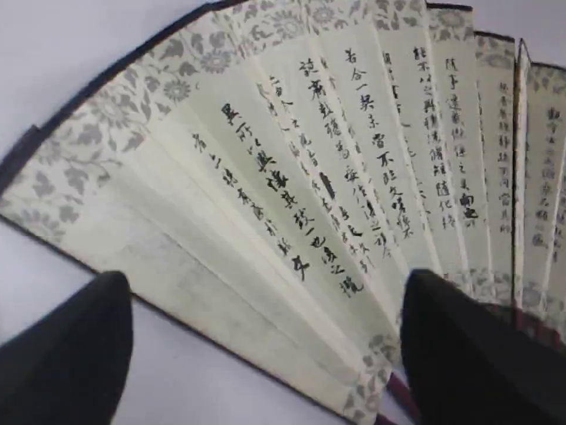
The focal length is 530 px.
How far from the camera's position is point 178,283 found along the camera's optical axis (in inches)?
8.46

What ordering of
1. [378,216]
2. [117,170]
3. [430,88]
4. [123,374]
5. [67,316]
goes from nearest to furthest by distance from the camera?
[67,316] < [123,374] < [117,170] < [378,216] < [430,88]

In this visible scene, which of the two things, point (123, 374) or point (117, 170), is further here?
point (117, 170)

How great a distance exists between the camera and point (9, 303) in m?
0.18

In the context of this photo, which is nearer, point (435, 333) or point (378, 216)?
point (435, 333)

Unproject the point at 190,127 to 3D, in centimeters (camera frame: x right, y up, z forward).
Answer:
(-4.0, 3.7, 22.7)

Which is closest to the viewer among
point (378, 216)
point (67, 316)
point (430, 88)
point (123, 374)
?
point (67, 316)

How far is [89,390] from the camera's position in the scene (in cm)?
9.5

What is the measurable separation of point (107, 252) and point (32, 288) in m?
0.03

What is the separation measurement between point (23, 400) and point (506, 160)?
1.215ft

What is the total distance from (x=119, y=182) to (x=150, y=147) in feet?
0.07

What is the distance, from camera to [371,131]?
300 millimetres

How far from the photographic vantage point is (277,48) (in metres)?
0.26

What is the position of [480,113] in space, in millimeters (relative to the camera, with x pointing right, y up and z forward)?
(136, 69, 371)

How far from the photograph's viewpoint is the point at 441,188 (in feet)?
1.09

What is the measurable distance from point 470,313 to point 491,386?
0.02 meters

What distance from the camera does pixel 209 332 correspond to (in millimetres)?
221

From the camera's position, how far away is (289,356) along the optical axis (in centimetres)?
24.5

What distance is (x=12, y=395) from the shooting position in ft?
0.22

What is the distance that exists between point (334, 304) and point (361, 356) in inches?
1.20

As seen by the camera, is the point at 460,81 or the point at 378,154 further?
the point at 460,81

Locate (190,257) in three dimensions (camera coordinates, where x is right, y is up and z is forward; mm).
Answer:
(-38, -19, 220)

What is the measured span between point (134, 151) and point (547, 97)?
35.8 centimetres
